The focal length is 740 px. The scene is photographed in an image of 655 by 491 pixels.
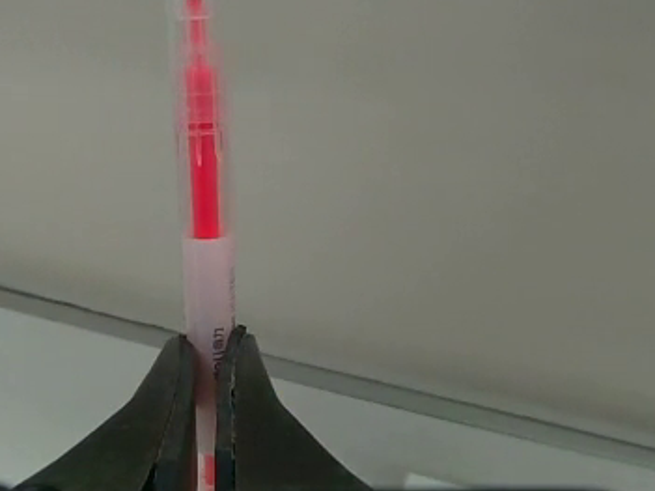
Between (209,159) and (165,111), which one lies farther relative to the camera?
(165,111)

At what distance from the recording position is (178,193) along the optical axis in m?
0.480

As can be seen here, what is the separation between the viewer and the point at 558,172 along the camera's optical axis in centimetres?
38.2

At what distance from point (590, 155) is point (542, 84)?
4.4 centimetres

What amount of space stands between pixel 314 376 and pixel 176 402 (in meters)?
0.441

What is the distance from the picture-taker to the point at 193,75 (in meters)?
0.124

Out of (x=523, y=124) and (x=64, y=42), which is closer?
(x=523, y=124)

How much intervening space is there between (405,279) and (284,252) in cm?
8.0

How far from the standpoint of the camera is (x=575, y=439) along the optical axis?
19.37 inches

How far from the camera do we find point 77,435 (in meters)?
0.495

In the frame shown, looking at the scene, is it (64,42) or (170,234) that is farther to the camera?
(170,234)

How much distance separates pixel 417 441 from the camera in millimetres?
487

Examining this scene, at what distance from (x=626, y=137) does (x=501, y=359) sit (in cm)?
17.8

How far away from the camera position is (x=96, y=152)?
48.2 cm

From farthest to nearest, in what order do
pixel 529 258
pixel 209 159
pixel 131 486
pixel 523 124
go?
pixel 529 258 > pixel 523 124 > pixel 209 159 > pixel 131 486

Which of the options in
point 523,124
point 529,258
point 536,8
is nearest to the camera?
point 536,8

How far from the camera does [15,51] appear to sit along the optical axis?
17.55 inches

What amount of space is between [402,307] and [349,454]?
0.101 metres

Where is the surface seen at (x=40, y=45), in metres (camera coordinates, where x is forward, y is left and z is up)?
(0.437, 0.176, 0.123)

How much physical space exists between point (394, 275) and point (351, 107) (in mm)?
119

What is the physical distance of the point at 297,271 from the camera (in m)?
0.493

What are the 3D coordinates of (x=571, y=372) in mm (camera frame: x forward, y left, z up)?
(471, -149, -78)

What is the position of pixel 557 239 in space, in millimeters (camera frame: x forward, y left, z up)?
(409, -121, 3)
